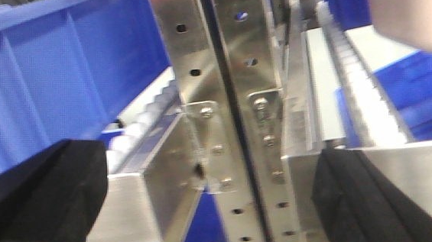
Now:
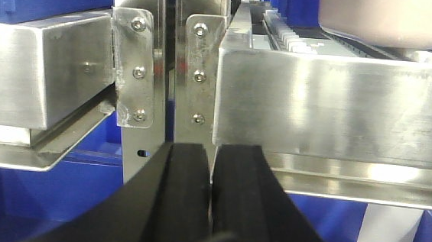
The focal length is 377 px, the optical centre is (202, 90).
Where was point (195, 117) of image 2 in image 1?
[275, 174]
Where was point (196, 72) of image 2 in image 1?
[267, 137]
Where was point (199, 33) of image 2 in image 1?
[261, 107]
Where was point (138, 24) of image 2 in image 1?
[206, 113]
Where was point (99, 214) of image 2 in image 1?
on the gripper
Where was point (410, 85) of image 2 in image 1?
out of view
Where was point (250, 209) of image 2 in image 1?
on the gripper
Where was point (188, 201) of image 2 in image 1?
on the gripper
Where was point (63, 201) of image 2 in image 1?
hidden
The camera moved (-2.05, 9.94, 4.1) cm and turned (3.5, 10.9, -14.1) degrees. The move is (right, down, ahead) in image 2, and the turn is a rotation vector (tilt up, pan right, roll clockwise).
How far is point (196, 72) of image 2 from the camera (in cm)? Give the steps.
Match in image 1: (267, 137)
Lens distortion: small
Without the rotation = (267, 137) rotated by (-3.5, -10.9, 14.1) degrees = (179, 165)
Disparity in y = 165 − 72 = 93 px
Pixels from centre = 165 − 90 = 75 px
Depth = (focal length × move down − pixels from centre × move ahead) / disparity = (377 × 9.94 − 75 × 4.1) / 93 = (3747.38 − 307.5) / 93 = 3439.88 / 93 = 37.0 cm
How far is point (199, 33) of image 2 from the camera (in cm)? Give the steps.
Match in image 1: (261, 107)
Lens distortion: small
Without the rotation = (261, 107) rotated by (-3.5, -10.9, 14.1) degrees = (181, 135)
Disparity in y = 135 − 33 = 102 px
Pixels from centre = 135 − 90 = 45 px
Depth = (focal length × move down − pixels from centre × move ahead) / disparity = (377 × 9.94 − 45 × 4.1) / 102 = (3747.38 − 184.5) / 102 = 3562.88 / 102 = 34.9 cm
